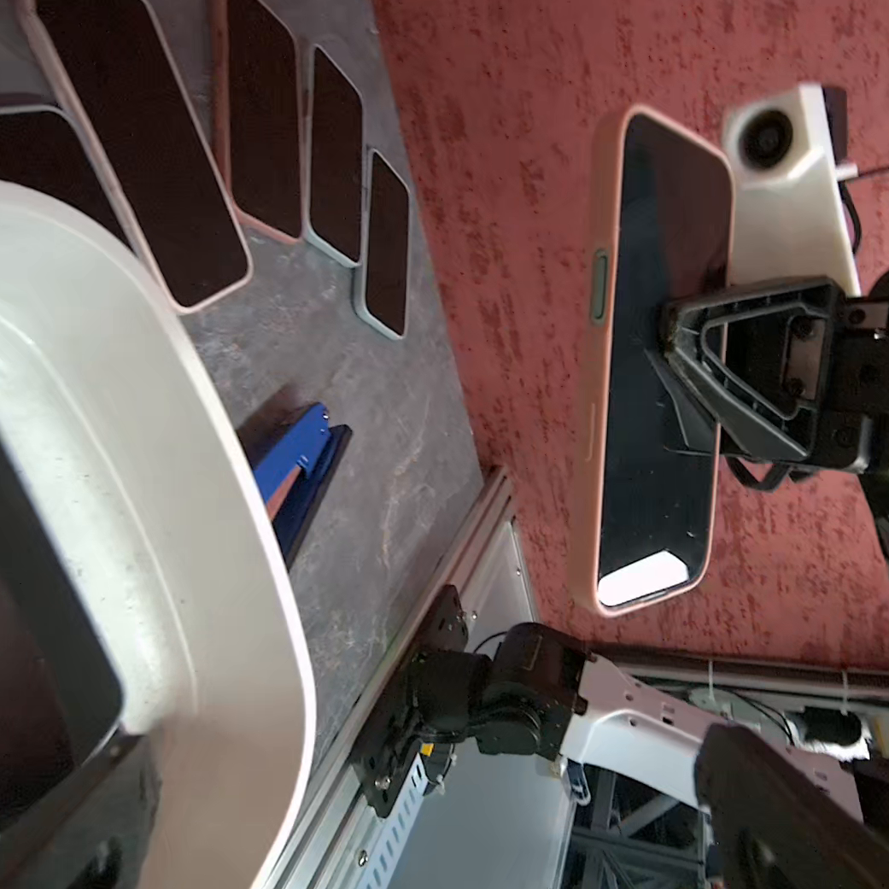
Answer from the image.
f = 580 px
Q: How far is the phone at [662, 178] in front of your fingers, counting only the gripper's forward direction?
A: 0.136 m
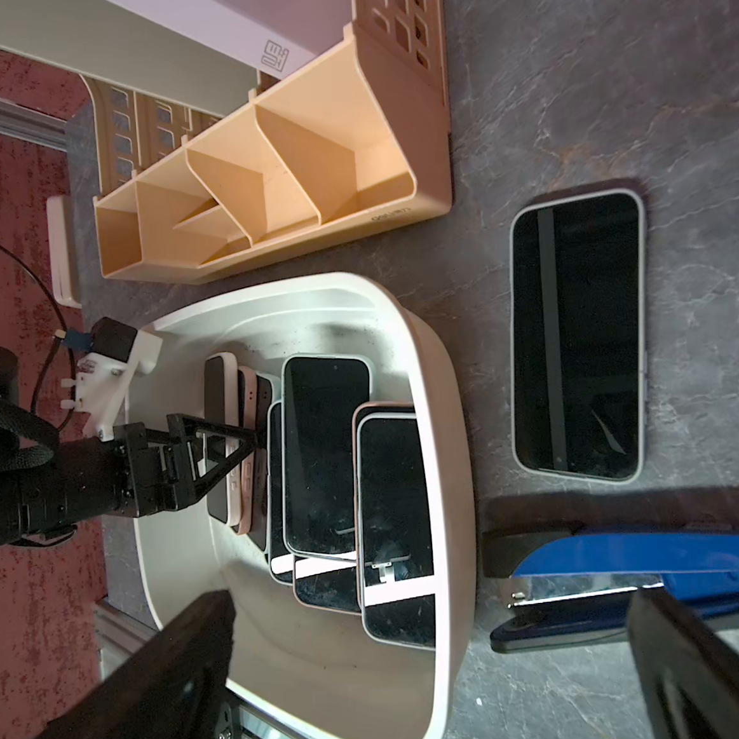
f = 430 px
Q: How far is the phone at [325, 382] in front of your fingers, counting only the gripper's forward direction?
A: 0.225 m
